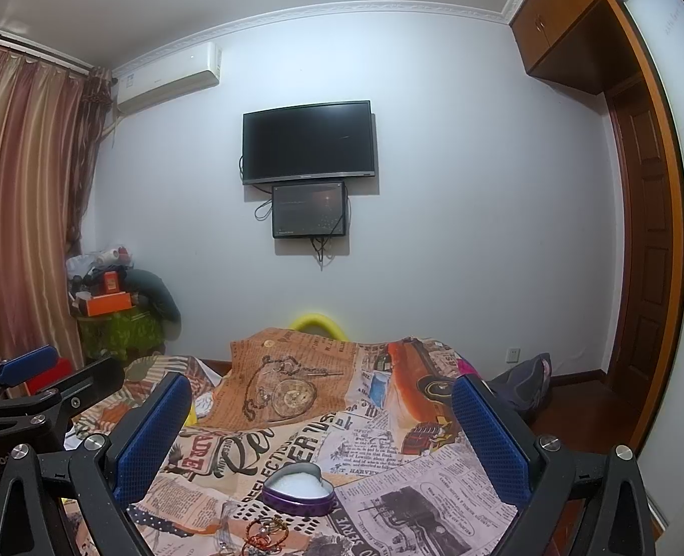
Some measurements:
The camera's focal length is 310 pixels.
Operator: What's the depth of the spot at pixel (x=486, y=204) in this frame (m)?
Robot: Depth: 1.58 m.
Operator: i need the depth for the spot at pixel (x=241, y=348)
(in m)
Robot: Maybe 0.94 m.
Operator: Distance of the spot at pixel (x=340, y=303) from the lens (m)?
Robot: 1.73 m or so.
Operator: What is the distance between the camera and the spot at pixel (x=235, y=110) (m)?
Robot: Close to 1.64 m.
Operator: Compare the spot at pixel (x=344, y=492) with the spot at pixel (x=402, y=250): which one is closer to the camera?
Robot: The spot at pixel (x=344, y=492) is closer to the camera.
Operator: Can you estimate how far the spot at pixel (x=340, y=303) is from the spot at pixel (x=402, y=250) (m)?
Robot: Around 0.45 m, point to point.
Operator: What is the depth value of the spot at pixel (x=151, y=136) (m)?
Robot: It's roughly 1.70 m from the lens.
